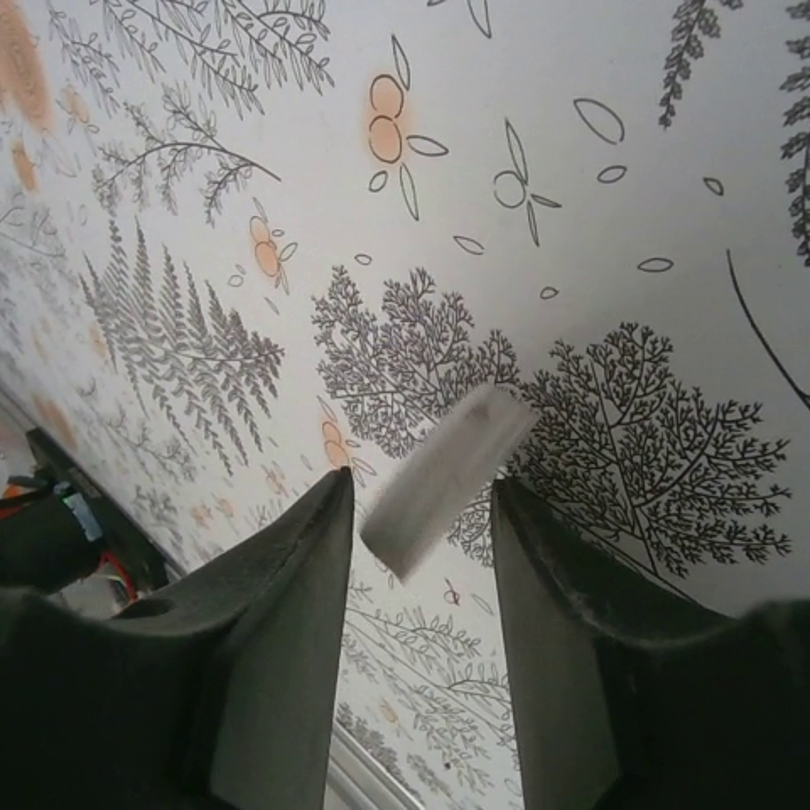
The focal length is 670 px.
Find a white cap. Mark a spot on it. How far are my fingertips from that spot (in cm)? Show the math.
Where the fingertips would meet: at (422, 488), depth ≈ 14.9 cm
White cap: at (444, 458), depth ≈ 13.3 cm
Ahead = object depth − fingertip depth = 13.3 − 14.9 = -1.6 cm
Right of the fingertips ≈ 0.5 cm
Down from the fingertips ≈ -0.8 cm
Distance = √(ahead² + right² + down²) = √((-1.6)² + 0.5² + (-0.8)²) = 1.9 cm
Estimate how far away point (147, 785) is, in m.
0.05
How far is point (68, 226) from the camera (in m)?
0.28
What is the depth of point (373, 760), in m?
0.29
